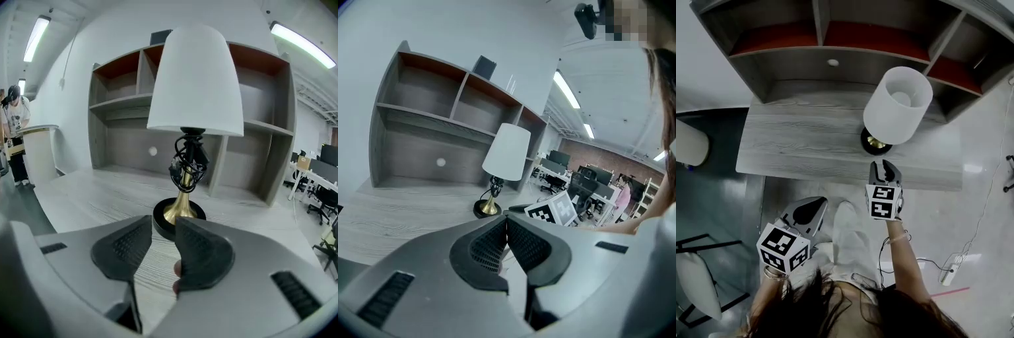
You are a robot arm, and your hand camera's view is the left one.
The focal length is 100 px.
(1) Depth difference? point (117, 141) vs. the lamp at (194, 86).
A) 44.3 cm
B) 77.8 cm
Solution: A
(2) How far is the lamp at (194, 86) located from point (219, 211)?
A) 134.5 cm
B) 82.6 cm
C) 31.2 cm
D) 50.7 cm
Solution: C
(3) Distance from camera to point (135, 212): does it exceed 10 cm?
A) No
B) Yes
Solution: B
